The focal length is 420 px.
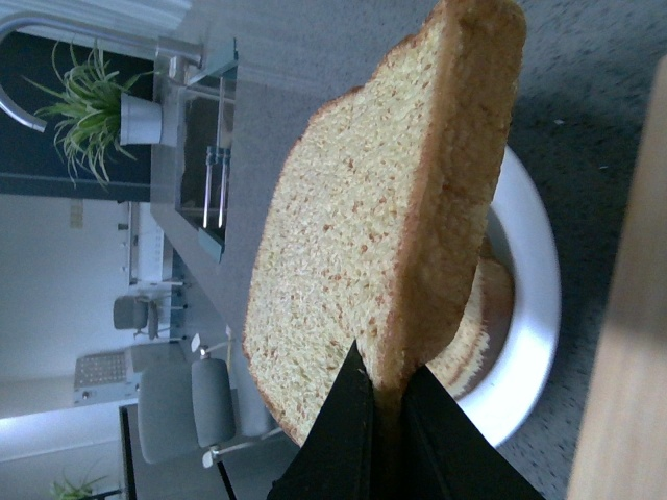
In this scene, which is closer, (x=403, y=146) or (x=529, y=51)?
(x=403, y=146)

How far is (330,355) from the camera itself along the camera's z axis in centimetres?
11.8

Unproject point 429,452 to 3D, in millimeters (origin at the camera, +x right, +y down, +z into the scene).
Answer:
(15, 31, 65)

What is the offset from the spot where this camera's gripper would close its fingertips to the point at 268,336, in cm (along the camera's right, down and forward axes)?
(-3.6, 1.2, 7.5)

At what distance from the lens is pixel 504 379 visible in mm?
188

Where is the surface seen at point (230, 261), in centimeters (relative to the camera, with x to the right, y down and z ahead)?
(-18.1, 1.2, 72.9)

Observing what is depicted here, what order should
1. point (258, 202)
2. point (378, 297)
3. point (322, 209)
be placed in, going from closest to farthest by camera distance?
point (378, 297), point (322, 209), point (258, 202)

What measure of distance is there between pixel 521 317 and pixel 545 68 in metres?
0.119

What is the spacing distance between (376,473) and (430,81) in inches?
3.08

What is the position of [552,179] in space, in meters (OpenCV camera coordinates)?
(0.102, -0.035, 0.193)

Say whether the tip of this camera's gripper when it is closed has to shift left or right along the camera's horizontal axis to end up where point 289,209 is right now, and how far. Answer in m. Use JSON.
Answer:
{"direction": "left", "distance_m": 0.029}

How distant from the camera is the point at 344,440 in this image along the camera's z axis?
0.067 meters

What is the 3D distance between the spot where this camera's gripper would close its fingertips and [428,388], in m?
0.024

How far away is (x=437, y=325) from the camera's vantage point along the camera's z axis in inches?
3.27

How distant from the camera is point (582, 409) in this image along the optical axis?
0.182 m

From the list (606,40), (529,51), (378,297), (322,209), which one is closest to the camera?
(378,297)

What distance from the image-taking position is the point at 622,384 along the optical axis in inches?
5.80

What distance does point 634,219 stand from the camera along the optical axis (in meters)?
0.142

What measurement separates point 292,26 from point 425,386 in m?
0.524

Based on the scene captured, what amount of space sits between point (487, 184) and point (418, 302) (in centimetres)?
2.8

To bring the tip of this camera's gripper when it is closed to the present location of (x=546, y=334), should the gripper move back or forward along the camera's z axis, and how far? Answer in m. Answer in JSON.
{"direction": "forward", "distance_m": 0.067}

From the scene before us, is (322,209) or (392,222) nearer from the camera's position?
(392,222)

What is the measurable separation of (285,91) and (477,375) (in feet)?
1.452

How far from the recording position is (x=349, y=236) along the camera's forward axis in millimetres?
120

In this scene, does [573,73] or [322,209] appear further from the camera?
[573,73]

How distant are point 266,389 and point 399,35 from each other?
0.881 ft

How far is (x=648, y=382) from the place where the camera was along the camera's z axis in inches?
5.53
